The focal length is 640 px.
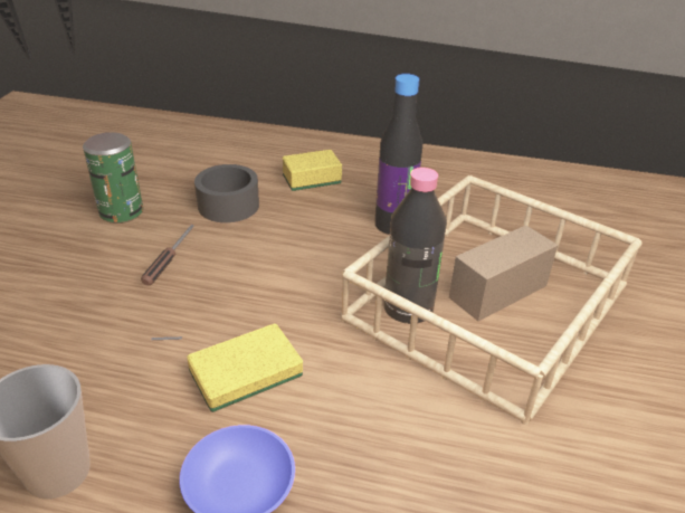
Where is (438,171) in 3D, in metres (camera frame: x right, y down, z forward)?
(0.167, -0.148, 1.116)

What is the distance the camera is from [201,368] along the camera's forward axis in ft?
2.305

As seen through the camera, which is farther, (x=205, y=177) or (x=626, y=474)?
(x=205, y=177)

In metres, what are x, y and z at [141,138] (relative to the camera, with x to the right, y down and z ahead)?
(-0.373, -0.220, 1.187)

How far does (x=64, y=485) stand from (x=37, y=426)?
0.218ft

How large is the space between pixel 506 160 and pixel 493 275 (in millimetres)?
443

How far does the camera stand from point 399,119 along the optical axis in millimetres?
862

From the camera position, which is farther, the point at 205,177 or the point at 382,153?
the point at 205,177

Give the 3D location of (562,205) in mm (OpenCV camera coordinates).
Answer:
(356, -83, 1039)

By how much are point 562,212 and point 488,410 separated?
0.319 m

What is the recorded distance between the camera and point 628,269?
2.795 feet

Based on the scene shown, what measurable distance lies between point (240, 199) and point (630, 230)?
59.5 centimetres

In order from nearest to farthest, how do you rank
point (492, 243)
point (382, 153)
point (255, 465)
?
point (255, 465) < point (492, 243) < point (382, 153)

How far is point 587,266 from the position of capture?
0.888 meters

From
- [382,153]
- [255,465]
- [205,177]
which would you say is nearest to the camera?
[255,465]

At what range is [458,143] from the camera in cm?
288.2

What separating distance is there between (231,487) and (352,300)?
0.305m

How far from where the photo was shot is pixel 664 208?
1.039 metres

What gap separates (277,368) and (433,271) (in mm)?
215

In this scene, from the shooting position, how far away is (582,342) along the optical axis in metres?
0.769

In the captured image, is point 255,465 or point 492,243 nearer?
point 255,465

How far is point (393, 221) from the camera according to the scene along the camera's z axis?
73.9 cm

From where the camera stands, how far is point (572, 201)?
41.25 inches
